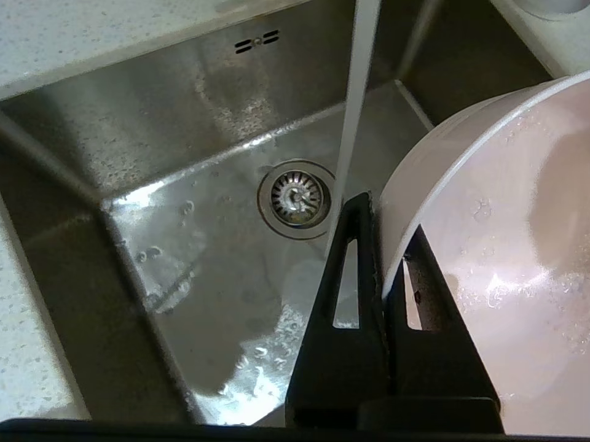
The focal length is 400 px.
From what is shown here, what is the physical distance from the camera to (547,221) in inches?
6.13

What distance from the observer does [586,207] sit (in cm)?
15.1

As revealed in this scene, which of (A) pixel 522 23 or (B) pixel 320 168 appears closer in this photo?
(A) pixel 522 23

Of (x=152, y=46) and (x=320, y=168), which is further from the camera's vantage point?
(x=320, y=168)

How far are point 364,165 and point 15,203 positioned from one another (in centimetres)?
40.3

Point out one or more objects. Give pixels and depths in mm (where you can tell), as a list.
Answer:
- stream (356, 116)
- drain strainer (296, 197): 554 mm

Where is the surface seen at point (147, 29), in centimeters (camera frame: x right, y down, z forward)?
(-12.8, -16.9, 36.5)

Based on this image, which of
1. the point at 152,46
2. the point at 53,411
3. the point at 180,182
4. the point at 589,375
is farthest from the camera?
the point at 180,182

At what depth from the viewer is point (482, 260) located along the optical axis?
0.16 meters

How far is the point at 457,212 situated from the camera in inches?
5.98

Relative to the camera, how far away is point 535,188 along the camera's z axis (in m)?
0.15

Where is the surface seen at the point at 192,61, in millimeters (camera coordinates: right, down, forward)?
(-98, -155, 400)

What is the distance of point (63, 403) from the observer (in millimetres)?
262

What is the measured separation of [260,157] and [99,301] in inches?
11.01

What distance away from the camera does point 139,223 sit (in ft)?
1.73

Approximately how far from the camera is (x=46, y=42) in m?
0.35

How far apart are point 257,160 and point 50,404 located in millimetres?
380

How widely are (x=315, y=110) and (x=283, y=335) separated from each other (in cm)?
32.0
